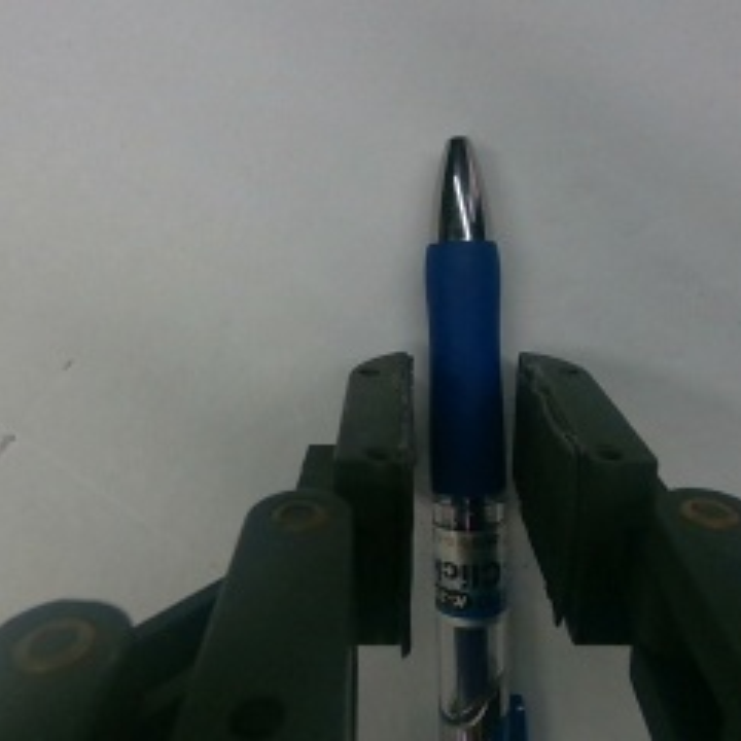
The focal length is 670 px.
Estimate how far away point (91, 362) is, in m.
0.123
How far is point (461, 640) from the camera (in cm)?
10.2
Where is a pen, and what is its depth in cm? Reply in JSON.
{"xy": [464, 393], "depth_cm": 9.6}
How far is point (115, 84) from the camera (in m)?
0.117
